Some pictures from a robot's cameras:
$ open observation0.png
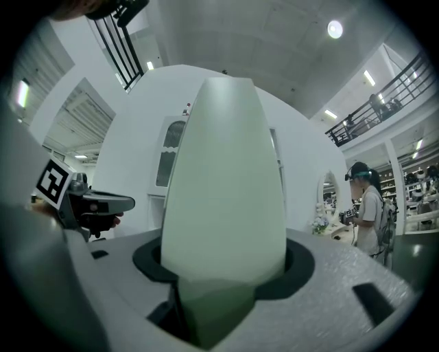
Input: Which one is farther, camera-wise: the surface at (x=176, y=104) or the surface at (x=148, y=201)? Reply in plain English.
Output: Probably the surface at (x=176, y=104).
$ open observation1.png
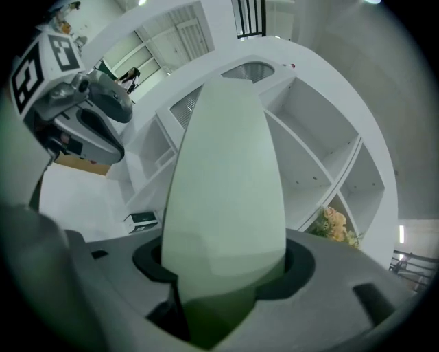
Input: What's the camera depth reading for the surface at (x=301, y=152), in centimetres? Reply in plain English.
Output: It's 28.1cm away.
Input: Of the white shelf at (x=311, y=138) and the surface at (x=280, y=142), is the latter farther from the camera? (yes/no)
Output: No
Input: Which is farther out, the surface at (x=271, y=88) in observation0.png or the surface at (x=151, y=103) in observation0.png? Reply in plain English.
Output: It would be the surface at (x=271, y=88) in observation0.png.
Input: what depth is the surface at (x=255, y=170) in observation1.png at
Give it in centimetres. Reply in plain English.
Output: It's roughly 6.3cm from the lens.
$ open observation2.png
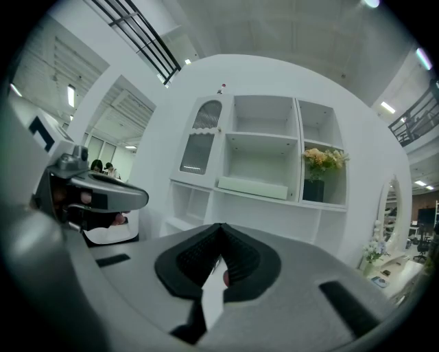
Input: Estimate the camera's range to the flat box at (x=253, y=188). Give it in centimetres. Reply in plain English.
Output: That's 44.8cm.
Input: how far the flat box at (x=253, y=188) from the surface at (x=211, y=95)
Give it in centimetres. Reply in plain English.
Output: I'd say 70.3cm.
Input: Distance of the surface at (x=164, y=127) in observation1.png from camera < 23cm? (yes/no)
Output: No
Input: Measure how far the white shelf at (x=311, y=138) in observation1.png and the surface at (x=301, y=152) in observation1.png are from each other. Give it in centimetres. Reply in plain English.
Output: About 35.1cm.
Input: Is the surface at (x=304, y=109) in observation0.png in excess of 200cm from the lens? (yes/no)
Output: Yes
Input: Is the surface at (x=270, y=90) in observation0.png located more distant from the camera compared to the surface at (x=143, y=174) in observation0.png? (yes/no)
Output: Yes
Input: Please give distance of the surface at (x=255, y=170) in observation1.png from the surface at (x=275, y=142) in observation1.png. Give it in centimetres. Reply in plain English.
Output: It's about 39.1cm.
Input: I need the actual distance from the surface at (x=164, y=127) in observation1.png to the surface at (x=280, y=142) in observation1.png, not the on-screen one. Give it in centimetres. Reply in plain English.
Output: Estimated: 46.1cm.
